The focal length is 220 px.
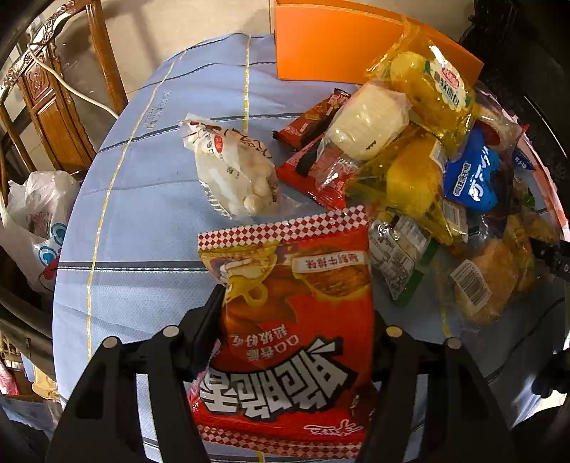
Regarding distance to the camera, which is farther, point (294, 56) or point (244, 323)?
point (294, 56)

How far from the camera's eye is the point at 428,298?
0.139 meters

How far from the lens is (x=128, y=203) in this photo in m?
0.176

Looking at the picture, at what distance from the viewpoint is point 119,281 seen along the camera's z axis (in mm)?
147

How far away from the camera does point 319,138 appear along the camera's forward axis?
0.172 m

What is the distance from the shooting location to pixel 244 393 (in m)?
0.062

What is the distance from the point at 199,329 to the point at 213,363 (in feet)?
0.047

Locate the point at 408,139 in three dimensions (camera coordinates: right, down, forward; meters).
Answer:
(0.091, -0.069, 0.129)

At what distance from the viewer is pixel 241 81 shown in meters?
0.246

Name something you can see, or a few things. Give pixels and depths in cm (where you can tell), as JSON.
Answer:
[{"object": "white snack pack", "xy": [234, 178], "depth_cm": 13.3}, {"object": "red snack bag", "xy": [289, 321], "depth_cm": 7.2}, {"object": "table", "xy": [142, 249], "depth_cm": 15.8}, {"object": "orange box", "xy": [338, 46]}, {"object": "blue cookie bag", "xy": [470, 178]}]

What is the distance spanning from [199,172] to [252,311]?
103 mm

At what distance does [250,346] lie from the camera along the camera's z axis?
0.071 m

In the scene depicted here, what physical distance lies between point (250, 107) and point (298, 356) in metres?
0.247

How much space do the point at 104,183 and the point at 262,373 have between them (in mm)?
257

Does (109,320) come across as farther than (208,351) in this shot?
Yes

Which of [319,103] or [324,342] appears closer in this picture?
[324,342]

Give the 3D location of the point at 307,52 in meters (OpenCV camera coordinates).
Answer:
(0.033, -0.230, 0.203)

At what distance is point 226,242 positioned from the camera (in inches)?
3.77
